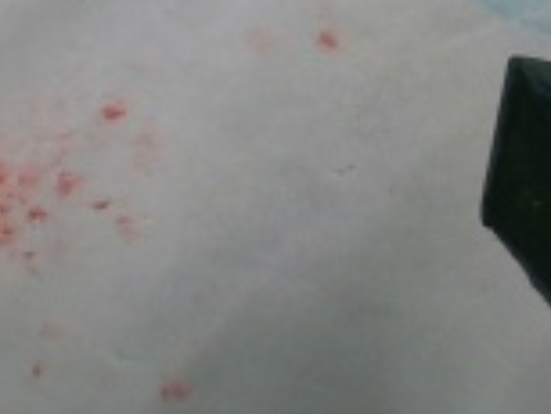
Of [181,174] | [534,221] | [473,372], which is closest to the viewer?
[534,221]

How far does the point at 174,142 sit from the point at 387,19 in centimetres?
4.9

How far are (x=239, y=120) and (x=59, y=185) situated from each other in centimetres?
3.8

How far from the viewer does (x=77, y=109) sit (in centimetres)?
15.9

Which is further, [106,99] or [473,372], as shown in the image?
[106,99]

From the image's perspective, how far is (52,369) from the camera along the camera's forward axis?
0.442 feet

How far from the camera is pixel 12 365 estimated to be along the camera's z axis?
0.445 feet

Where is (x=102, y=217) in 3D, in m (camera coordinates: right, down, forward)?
(-0.033, 0.002, 0.147)

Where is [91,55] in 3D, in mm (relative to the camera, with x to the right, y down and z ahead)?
(-40, -33, 165)

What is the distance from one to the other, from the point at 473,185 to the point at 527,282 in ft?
0.063

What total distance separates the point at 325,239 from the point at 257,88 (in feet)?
0.117

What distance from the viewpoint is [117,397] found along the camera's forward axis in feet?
0.430

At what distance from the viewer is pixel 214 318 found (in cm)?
13.6

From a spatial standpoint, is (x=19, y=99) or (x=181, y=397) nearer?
(x=181, y=397)

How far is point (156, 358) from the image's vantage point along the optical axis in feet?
0.439

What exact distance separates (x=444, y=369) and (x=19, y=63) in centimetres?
10.8

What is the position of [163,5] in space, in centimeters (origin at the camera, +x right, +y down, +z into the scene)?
(-2.5, -4.5, 16.9)

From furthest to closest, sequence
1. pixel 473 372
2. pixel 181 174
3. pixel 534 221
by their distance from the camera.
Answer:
pixel 181 174 > pixel 473 372 > pixel 534 221

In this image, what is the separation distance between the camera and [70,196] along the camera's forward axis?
0.492 feet

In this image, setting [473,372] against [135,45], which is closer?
[473,372]

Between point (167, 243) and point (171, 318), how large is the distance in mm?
15

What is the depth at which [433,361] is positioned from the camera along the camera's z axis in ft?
0.422

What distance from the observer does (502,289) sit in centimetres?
13.3
